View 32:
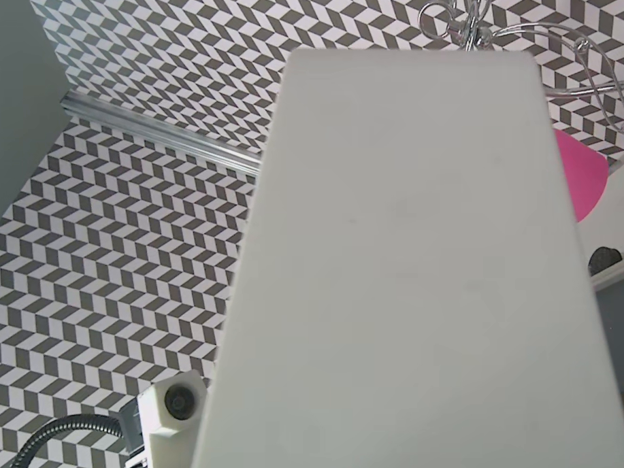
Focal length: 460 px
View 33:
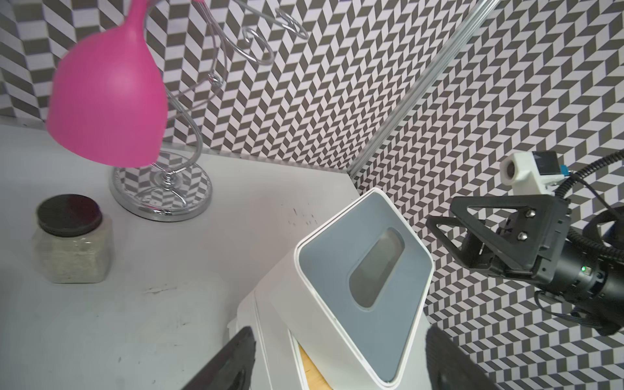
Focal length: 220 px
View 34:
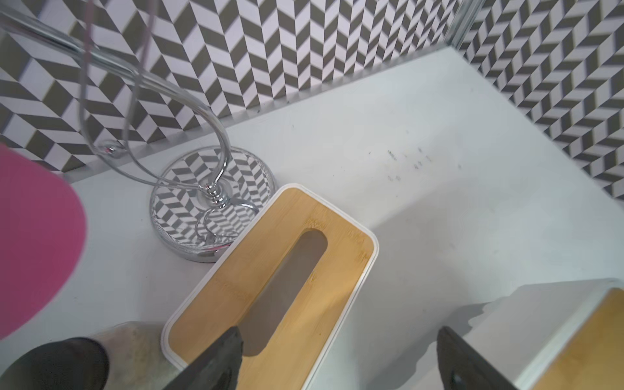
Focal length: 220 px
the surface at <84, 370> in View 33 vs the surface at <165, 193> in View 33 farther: The surface at <165, 193> in View 33.
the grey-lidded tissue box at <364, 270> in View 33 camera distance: 22 cm.
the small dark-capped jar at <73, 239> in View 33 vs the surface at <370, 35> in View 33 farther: The surface at <370, 35> in View 33.
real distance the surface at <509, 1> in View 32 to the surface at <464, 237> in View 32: 54 cm.
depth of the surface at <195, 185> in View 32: 92 cm.
